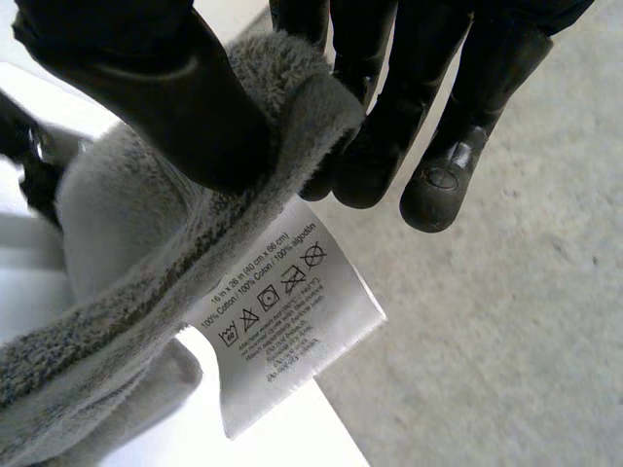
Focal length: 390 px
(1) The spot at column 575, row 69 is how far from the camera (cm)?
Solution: Close to 73.2 centimeters.
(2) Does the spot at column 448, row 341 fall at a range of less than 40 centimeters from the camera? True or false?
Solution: False.
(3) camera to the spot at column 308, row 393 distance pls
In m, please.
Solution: I'd say 0.804 meters.
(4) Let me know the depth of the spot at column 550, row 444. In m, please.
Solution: Roughly 0.694 meters.
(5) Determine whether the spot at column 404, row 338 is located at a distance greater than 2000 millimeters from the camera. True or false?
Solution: False.
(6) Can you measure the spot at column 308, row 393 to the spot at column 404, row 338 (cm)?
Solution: roughly 23.4 centimeters
